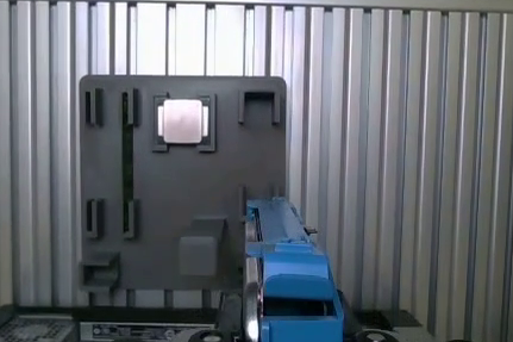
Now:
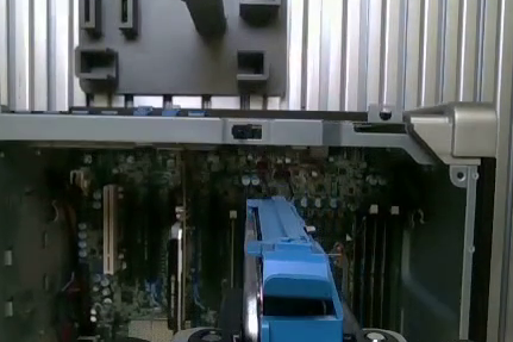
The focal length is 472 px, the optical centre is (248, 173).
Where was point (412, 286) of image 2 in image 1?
out of view
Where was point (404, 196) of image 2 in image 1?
out of view
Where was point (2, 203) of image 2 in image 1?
out of view
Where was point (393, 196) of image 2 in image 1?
out of view
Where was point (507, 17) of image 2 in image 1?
[502, 208]
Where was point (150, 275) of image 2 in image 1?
out of view
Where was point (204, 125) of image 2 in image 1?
out of view
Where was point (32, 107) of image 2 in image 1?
[38, 303]
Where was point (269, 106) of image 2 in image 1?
hidden
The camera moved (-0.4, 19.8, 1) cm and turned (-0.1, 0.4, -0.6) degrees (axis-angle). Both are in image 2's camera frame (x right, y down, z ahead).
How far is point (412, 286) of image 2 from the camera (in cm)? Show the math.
In image 1: out of view, so can't triangulate
Depth ≈ 44.9 cm
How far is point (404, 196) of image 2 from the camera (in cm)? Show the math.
In image 1: out of view, so can't triangulate
Depth ≈ 45.5 cm
